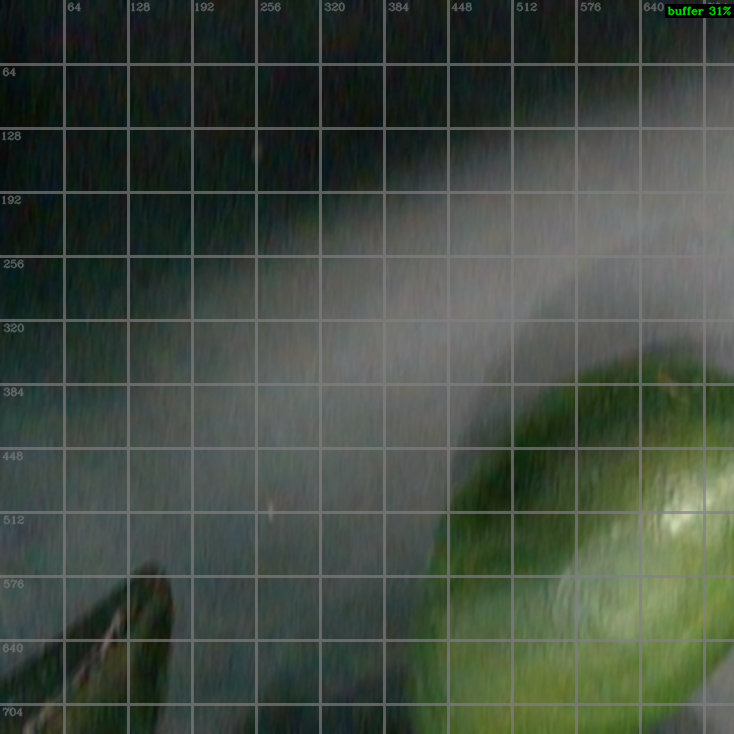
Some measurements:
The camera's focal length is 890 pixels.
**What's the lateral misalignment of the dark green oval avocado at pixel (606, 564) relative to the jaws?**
The left/right displacement of the dark green oval avocado at pixel (606, 564) relative to the tool tip is 0.5 in right.

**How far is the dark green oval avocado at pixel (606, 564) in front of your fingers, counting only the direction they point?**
Projected onto the approach axis, the distance from the fingertips to the dark green oval avocado at pixel (606, 564) comes to 1.1 in.

